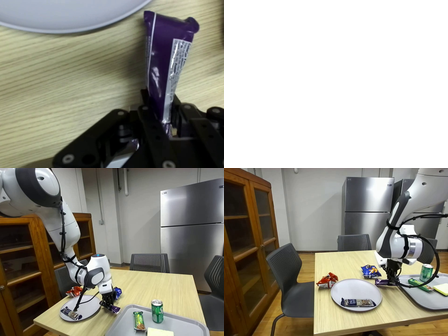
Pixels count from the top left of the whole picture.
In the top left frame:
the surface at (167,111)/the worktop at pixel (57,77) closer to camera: The surface at (167,111).
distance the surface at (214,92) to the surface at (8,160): 247 mm.
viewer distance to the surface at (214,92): 195 mm.
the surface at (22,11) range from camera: 143 mm.
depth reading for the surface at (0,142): 191 mm.
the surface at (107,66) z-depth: 174 mm.
